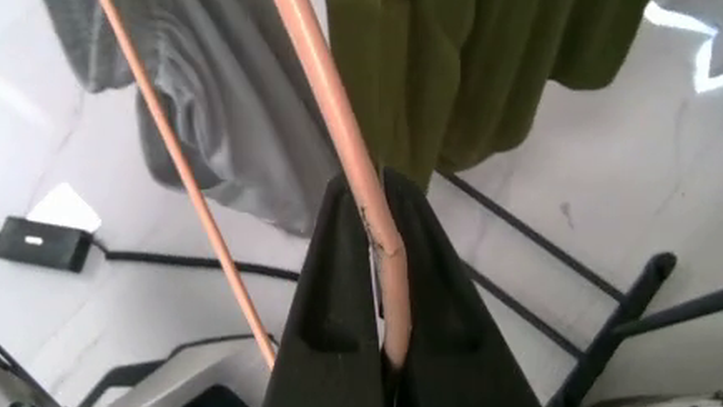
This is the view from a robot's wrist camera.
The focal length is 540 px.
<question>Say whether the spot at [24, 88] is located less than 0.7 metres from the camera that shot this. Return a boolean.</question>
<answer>False</answer>
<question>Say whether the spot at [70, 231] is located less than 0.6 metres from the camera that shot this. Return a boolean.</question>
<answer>False</answer>
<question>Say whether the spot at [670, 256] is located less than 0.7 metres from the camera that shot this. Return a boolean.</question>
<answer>False</answer>
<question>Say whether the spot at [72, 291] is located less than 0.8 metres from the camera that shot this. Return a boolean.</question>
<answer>False</answer>
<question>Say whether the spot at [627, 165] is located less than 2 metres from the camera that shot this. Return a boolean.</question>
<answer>True</answer>
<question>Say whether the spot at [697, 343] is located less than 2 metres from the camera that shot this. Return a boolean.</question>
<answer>True</answer>
